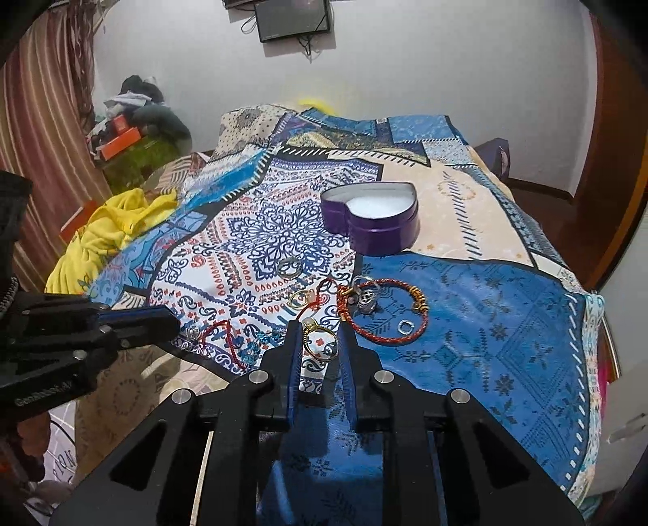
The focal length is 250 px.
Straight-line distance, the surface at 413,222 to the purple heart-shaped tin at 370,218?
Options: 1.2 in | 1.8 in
1.8 in
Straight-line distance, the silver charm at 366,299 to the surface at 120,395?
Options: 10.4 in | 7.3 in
7.3 in
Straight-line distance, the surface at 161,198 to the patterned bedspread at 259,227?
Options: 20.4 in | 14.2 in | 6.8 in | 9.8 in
20.4 in
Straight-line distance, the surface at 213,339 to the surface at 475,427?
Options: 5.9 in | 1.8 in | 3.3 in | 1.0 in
5.9 in
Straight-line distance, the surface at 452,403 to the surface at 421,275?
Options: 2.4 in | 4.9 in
4.9 in
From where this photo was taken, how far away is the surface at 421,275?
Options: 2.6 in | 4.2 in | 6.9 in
6.9 in
